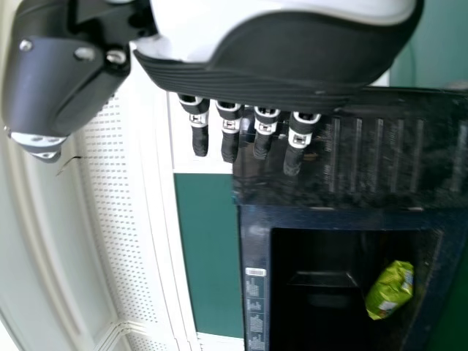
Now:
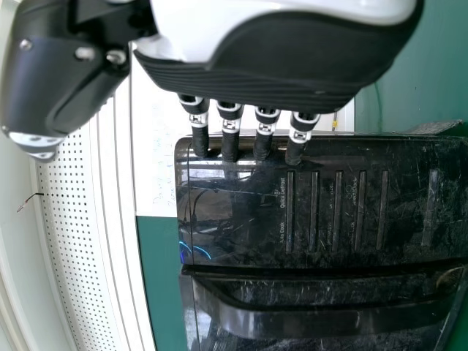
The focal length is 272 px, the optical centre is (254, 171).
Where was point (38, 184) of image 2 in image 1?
[76, 148]
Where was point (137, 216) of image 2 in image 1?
[175, 173]
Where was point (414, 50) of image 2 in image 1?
[444, 13]
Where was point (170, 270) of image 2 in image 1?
[207, 225]
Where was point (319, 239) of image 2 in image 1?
[359, 180]
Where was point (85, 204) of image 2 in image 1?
[123, 164]
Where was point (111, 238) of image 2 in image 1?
[149, 195]
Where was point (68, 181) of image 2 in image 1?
[106, 143]
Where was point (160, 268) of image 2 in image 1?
[197, 223]
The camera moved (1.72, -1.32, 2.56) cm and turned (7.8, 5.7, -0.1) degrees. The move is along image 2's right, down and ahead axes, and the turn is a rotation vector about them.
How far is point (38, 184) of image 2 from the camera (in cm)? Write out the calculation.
Same point in image 1: (76, 148)
Lens distortion: too large to triangulate
Depth by eye ≈ 68.0 cm
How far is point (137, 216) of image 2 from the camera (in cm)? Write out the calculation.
Same point in image 1: (175, 173)
Lens distortion: too large to triangulate
Depth by eye ≈ 68.7 cm
